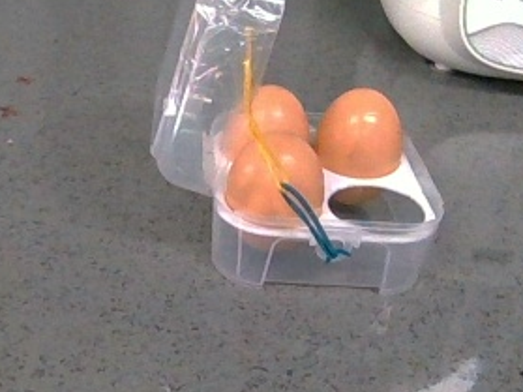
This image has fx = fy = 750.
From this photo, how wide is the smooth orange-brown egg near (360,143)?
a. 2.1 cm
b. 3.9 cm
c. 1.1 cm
b
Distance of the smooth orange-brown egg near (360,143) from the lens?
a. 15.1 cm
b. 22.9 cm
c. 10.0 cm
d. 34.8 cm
d
